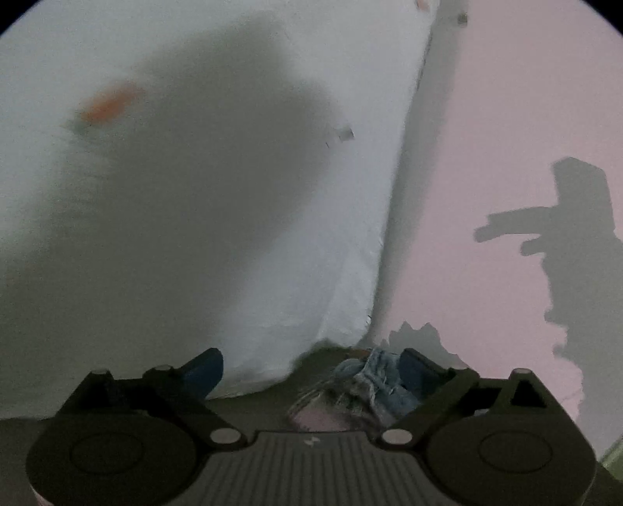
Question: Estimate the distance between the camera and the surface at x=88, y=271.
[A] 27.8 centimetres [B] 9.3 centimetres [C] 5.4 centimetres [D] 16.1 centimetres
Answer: [A]

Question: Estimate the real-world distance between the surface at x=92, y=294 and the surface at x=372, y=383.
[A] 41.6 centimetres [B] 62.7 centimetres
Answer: [A]

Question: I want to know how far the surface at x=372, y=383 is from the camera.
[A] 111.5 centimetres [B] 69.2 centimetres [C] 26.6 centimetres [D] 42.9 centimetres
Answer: [D]

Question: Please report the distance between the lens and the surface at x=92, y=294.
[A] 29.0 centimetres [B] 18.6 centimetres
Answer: [A]

